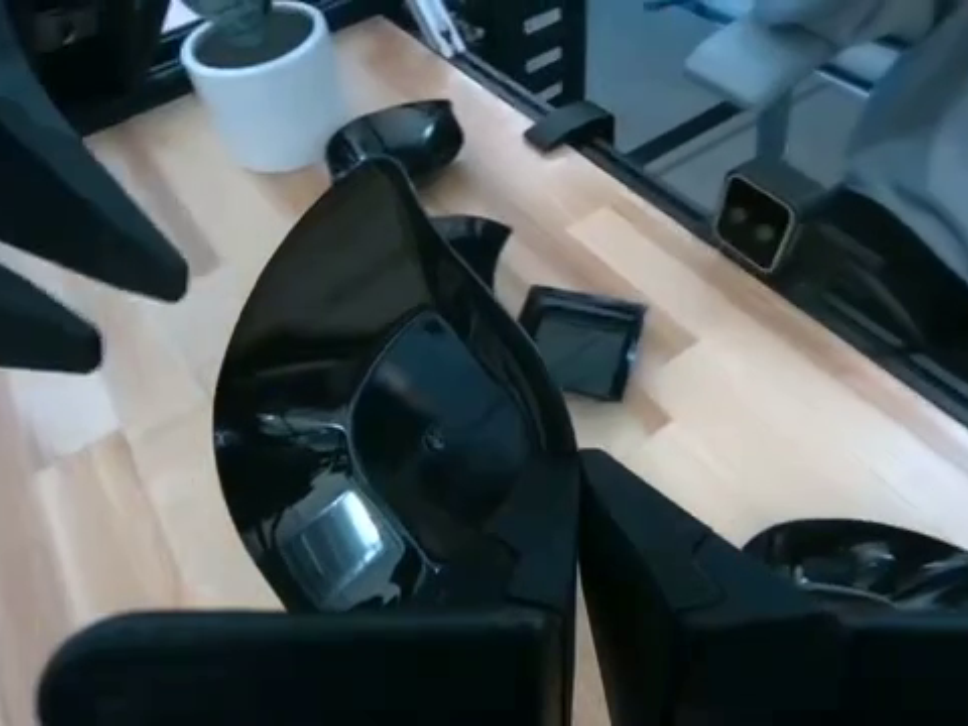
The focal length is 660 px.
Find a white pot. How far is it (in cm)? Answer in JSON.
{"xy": [269, 91], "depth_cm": 40.6}
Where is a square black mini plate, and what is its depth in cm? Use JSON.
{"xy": [583, 325], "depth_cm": 34.2}
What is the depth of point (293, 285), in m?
0.130
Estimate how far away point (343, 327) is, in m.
0.127
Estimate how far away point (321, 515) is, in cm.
12.9
